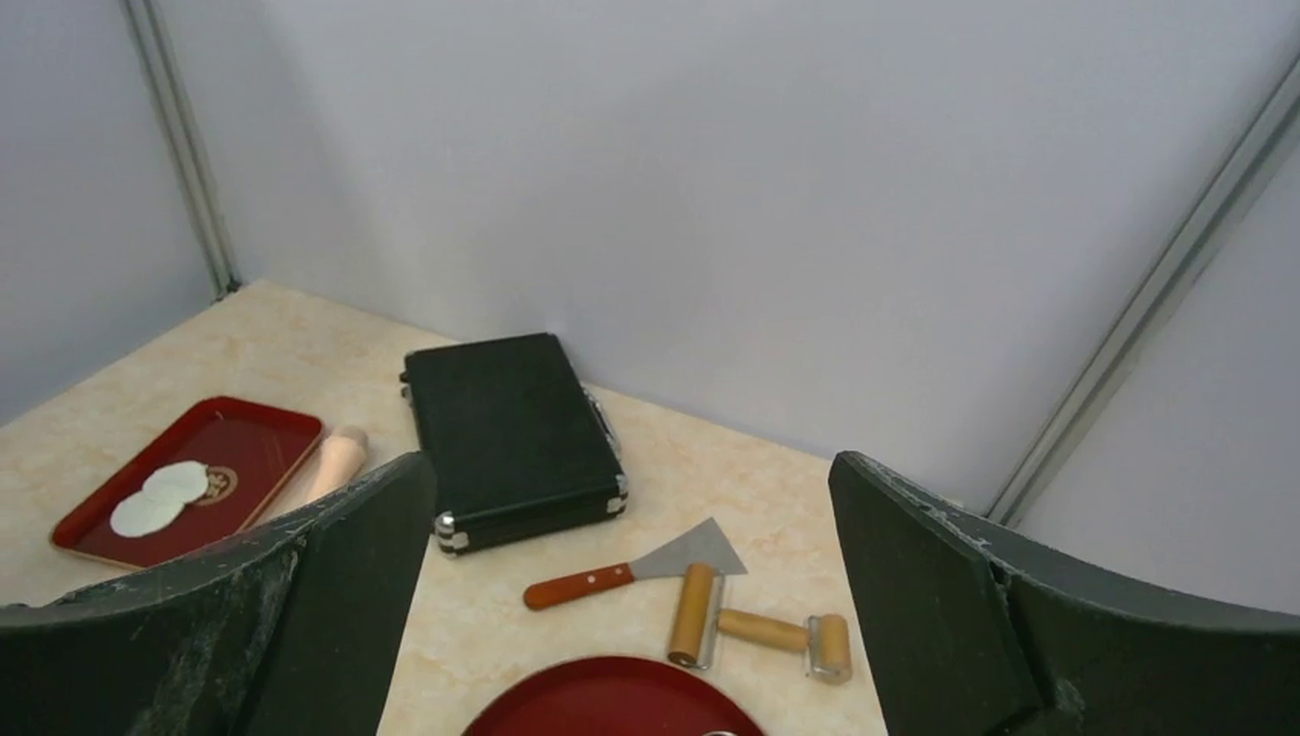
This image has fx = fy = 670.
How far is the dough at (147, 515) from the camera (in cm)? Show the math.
True size ≈ 6.5 cm
Edges: (111, 515), (177, 515)
Apparent size = 177 - 111 = 66 px
Distance from the camera = focal length · true size / apparent size = 670 · 6.5 / 66 = 66.0 cm
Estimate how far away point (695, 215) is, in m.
0.771
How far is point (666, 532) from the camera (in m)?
0.761
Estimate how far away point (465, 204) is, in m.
0.863
